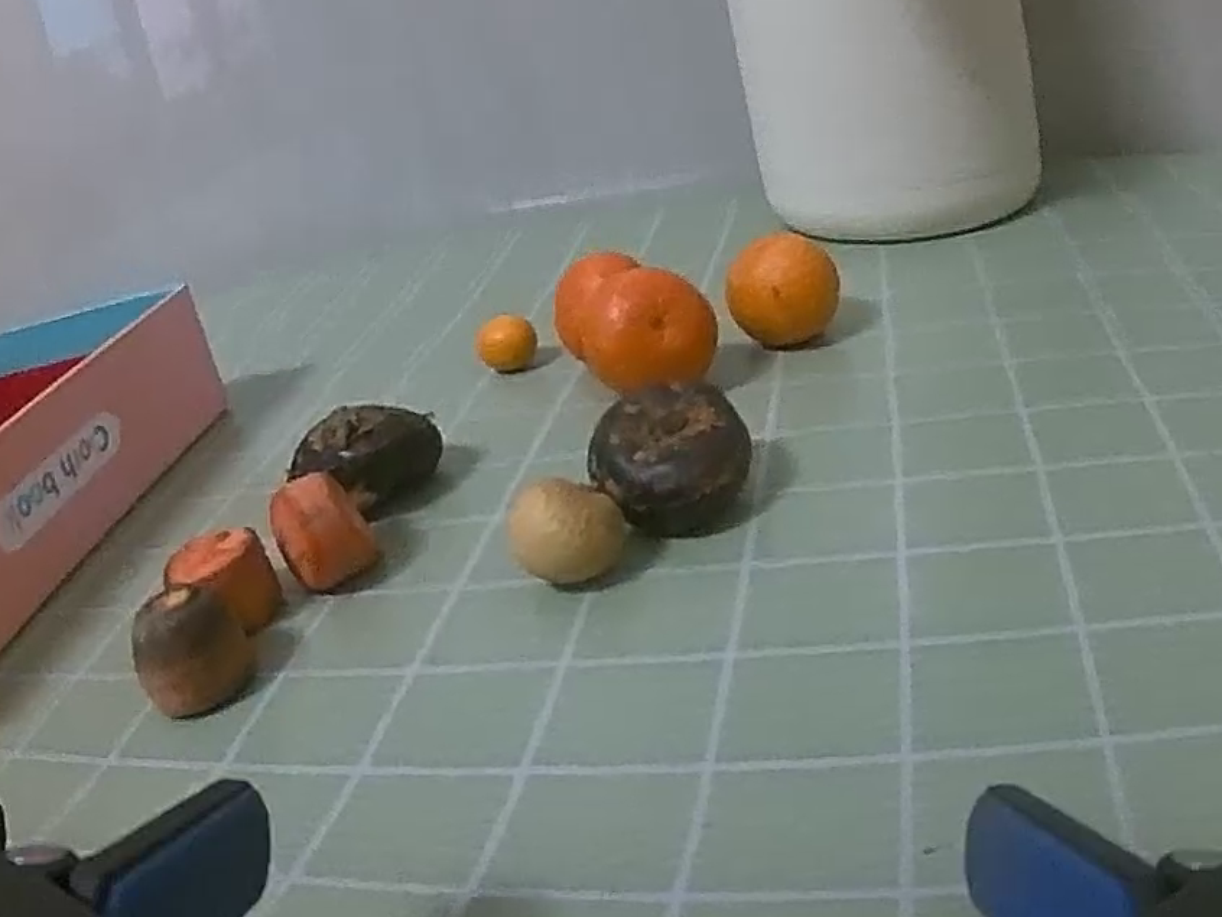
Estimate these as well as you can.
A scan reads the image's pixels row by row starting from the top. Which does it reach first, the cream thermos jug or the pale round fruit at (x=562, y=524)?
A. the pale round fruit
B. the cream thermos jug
B.
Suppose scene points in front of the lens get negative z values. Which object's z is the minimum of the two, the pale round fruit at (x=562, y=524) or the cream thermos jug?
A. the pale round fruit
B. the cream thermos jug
B.
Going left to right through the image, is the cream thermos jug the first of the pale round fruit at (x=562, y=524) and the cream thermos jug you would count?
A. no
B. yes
A.
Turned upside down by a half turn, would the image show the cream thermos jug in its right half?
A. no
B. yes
A.
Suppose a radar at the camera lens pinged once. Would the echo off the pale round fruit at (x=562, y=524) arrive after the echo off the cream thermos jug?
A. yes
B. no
B.
